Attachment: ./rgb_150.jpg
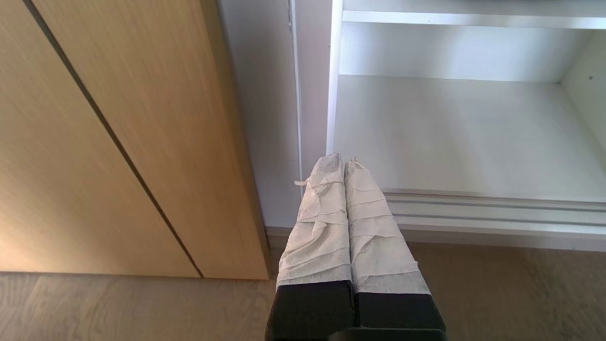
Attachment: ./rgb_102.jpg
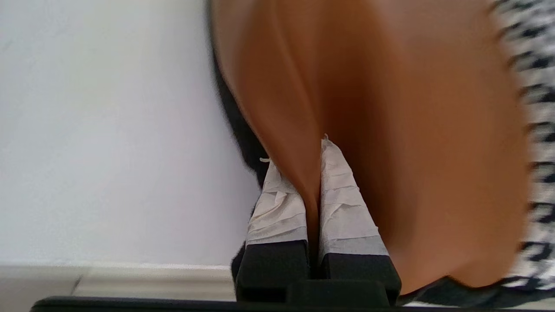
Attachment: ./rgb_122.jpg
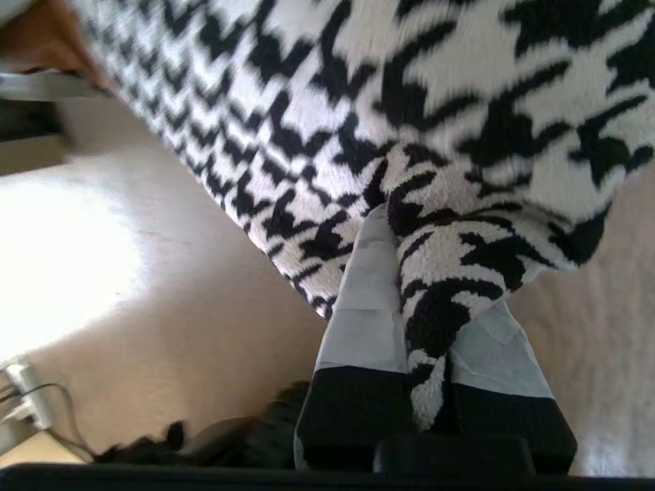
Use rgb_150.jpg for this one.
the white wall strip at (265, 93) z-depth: 50.0cm
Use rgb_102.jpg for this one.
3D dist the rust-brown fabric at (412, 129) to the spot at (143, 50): 20.4cm
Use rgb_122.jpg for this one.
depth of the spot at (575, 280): 27.9cm
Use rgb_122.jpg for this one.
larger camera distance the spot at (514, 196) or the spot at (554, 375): the spot at (554, 375)
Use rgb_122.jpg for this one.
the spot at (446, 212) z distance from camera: 11.9cm
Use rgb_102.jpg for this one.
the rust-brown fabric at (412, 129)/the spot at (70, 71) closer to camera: the rust-brown fabric at (412, 129)
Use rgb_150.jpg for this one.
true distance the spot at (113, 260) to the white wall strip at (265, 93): 47.6cm
